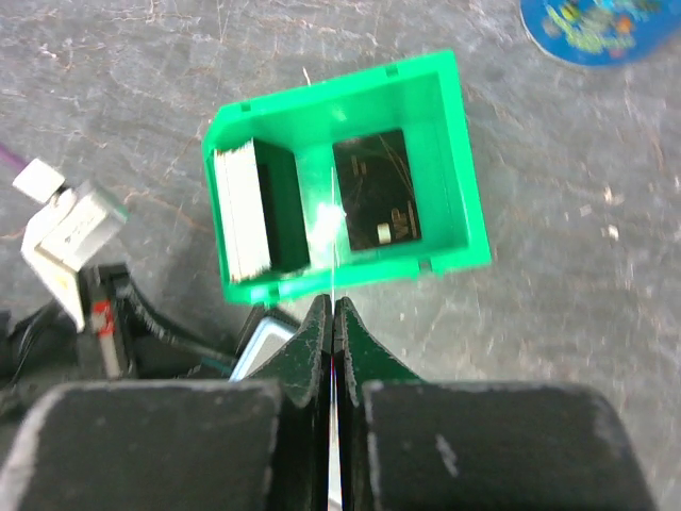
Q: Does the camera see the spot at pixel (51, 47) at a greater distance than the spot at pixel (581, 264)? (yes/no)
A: Yes.
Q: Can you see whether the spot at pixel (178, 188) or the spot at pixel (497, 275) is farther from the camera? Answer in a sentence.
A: Of the spot at pixel (178, 188) and the spot at pixel (497, 275), the one with the larger depth is the spot at pixel (178, 188).
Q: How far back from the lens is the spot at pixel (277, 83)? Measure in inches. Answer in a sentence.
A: The range from the camera to the spot at pixel (277, 83) is 13.0 inches.
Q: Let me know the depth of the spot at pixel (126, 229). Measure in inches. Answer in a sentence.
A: From the lens, the spot at pixel (126, 229) is about 13.9 inches away.
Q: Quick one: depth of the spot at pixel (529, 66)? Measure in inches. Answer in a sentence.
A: The spot at pixel (529, 66) appears at a camera distance of 11.6 inches.
